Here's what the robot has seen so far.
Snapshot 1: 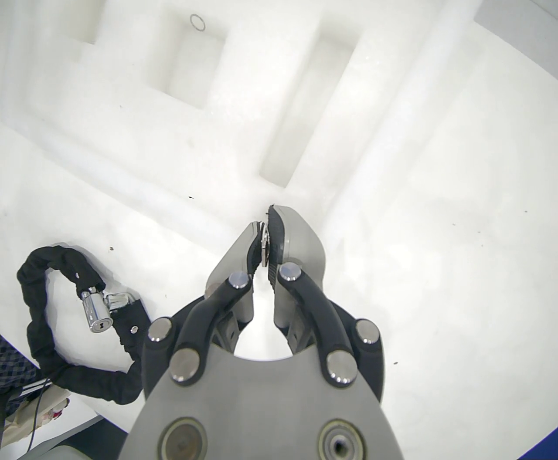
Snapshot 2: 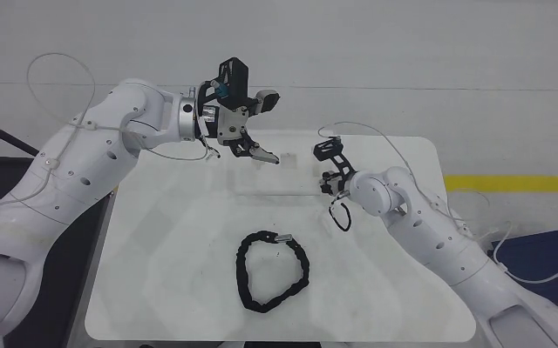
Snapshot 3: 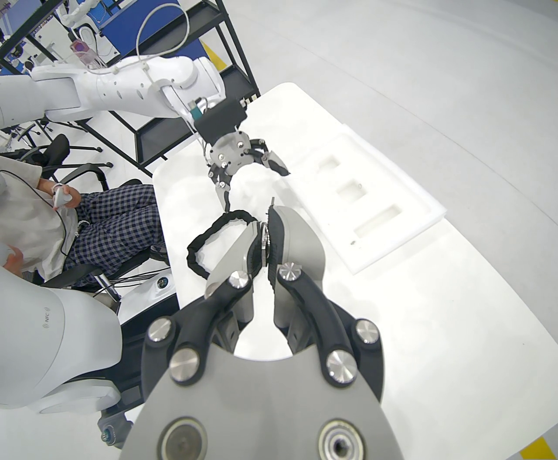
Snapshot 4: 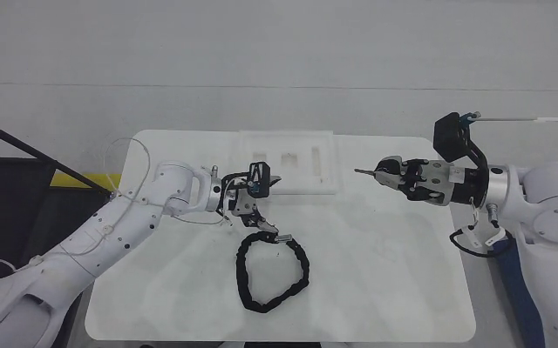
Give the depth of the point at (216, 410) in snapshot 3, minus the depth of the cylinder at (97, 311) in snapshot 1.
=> -14.1 cm
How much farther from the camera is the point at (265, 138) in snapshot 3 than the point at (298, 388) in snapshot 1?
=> 56.9 cm
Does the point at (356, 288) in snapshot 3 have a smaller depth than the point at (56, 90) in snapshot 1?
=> nope
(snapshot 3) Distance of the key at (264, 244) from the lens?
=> ~11.1 cm
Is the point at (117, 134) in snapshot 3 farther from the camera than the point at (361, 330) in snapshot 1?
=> yep
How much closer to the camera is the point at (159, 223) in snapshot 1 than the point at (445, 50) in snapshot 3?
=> 111.3 cm
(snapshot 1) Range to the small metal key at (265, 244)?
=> ~10.9 cm
